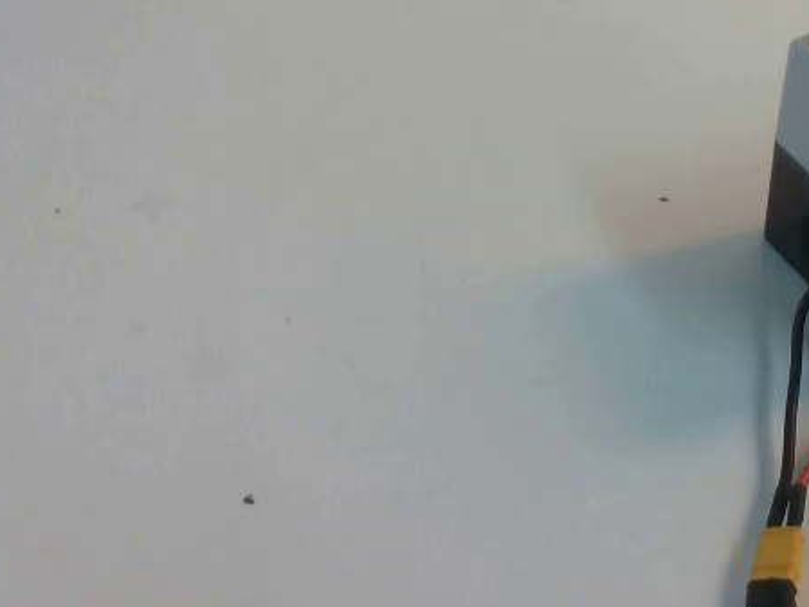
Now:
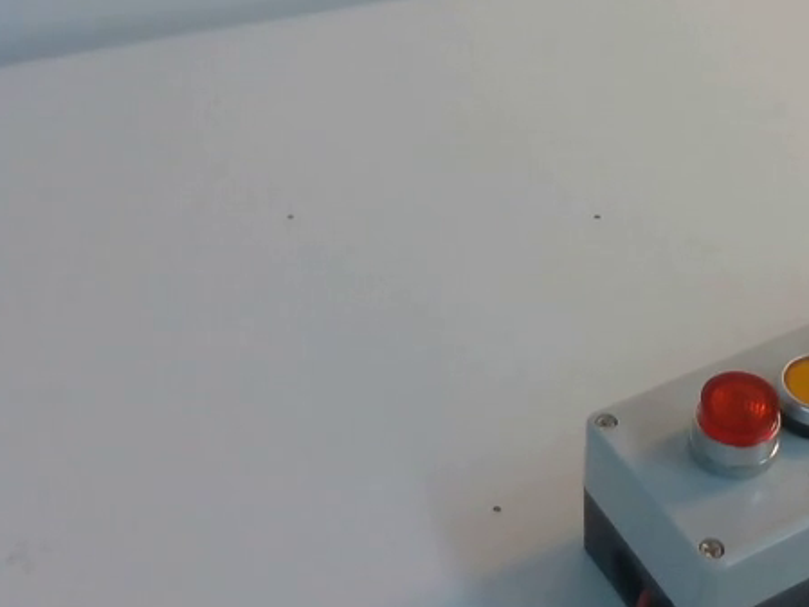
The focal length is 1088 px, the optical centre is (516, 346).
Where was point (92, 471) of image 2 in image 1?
[227, 144]
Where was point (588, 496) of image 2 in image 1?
[779, 150]
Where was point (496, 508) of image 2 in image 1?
[663, 199]
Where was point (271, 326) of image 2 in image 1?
[422, 40]
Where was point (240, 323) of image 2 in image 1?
[390, 35]
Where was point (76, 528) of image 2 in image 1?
[206, 189]
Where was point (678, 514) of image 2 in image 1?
out of view
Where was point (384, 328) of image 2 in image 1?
[544, 46]
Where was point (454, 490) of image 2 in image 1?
[615, 182]
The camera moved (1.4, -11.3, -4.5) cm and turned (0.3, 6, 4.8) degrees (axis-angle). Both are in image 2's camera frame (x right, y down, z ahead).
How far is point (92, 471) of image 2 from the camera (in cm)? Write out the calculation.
In image 1: (227, 144)
Lens distortion: small
Corrected for the turn = (227, 144) rotated by (-0.3, -6, -4.8) degrees = (85, 174)
Disparity in y = 174 − 471 = -297 px
Pixels from centre = 174 − 346 = -172 px
Depth = (focal length × move down − pixels from centre × move ahead) / disparity = (1088 × (-11.3) − (-172) × (-4.5)) / (-297) = (-12294.4 − 774) / (-297) = -13068.4 / (-297) = 44.0 cm
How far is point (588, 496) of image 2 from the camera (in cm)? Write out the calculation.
In image 1: (779, 150)
Lens distortion: small
Corrected for the turn = (779, 150) rotated by (-0.3, -6, -4.8) degrees = (644, 143)
Disparity in y = 143 − 496 = -353 px
Pixels from centre = 143 − 346 = -203 px
Depth = (focal length × move down − pixels from centre × move ahead) / disparity = (1088 × (-11.3) − (-203) × (-4.5)) / (-353) = (-12294.4 − 913.5) / (-353) = -13207.9 / (-353) = 37.4 cm
